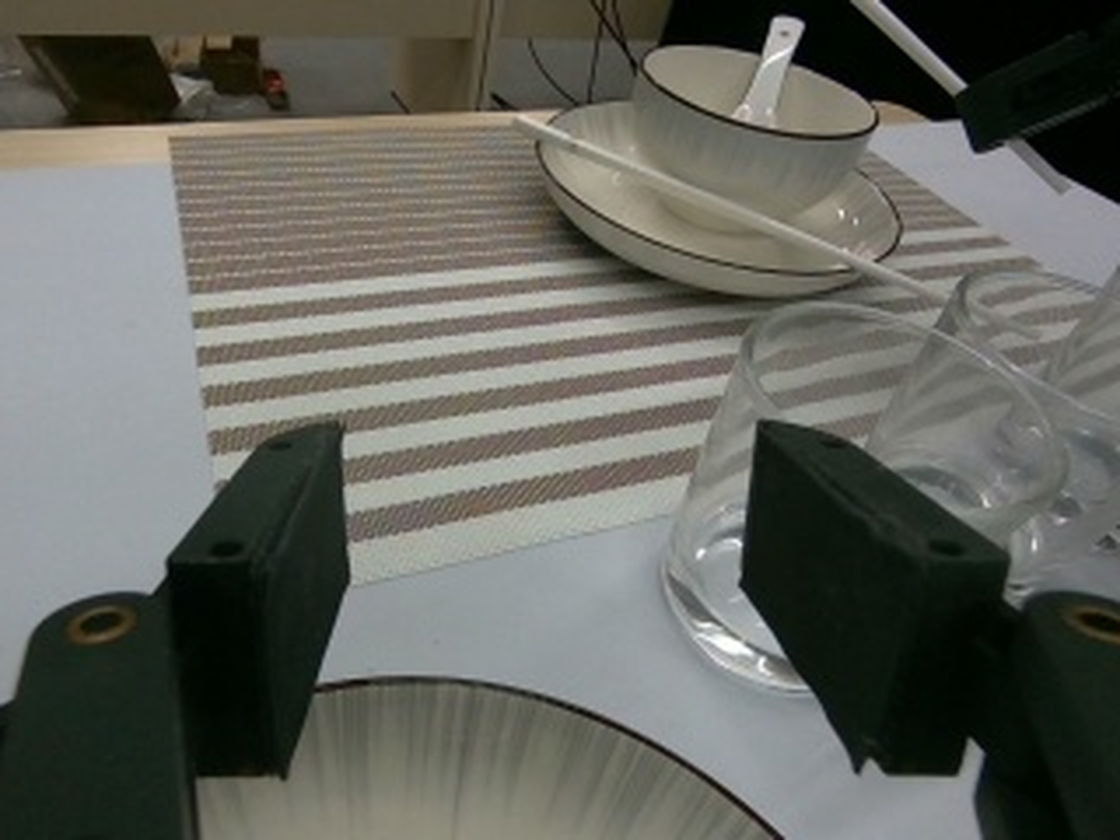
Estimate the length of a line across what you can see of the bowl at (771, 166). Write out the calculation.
Physical span ≈ 10.4 cm
Edges: (639, 81), (852, 169)
Span in the image = √((852 − 639)² + (169 − 81)²) = 230 px
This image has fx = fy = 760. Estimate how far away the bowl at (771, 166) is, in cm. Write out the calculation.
Distance = focal length × physical span ÷ span in the image = 760 × 10.4 ÷ 230 = 34.4 cm
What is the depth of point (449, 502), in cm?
24.3
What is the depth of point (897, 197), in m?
0.470
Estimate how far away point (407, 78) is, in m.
2.064
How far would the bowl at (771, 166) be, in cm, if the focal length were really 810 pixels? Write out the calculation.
Distance = focal length × physical span ÷ span in the image = 810 × 10.4 ÷ 230 = 36.6 cm
